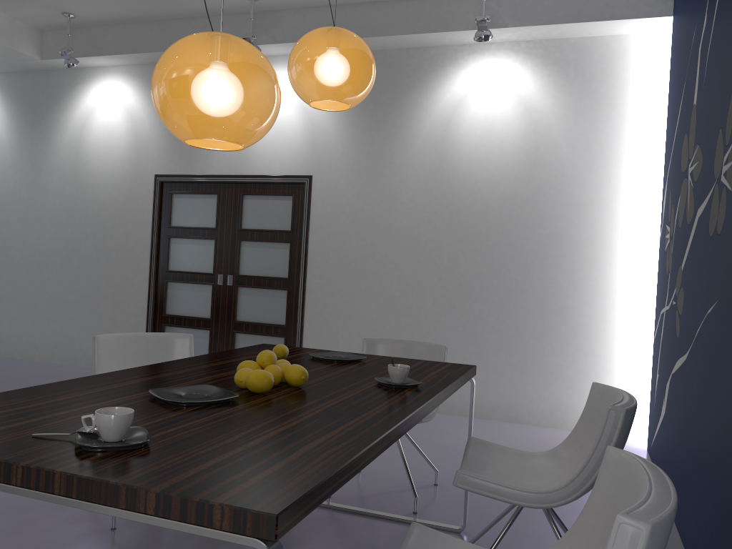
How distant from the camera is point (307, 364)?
8.84ft

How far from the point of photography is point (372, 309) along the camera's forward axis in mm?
5710

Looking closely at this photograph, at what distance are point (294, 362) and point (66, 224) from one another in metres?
5.15

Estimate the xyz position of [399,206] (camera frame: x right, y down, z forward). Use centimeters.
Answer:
(30, -61, 564)

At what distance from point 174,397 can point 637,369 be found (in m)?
4.16

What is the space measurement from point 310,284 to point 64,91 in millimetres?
3592

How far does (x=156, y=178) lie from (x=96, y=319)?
5.40 feet

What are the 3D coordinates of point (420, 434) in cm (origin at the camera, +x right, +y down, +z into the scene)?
(41, 120, 472)

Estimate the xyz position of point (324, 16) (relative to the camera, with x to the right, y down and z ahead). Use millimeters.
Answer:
(-362, -2274, 5578)

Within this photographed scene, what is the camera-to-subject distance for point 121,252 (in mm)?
6622

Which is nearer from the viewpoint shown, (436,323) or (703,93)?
(703,93)

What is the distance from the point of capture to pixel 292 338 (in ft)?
19.6

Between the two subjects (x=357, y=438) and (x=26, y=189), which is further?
(x=26, y=189)

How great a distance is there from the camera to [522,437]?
4840 millimetres

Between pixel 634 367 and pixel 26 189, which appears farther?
pixel 26 189

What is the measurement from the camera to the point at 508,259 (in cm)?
533

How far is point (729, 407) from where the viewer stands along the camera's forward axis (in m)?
2.22

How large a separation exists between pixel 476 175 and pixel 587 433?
329cm

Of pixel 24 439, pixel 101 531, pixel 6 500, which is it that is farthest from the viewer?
pixel 6 500

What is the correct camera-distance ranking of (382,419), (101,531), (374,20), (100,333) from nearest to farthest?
(382,419) → (101,531) → (374,20) → (100,333)

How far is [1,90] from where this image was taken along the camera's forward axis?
719 centimetres

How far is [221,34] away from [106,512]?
1209 millimetres

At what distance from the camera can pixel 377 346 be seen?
374 centimetres
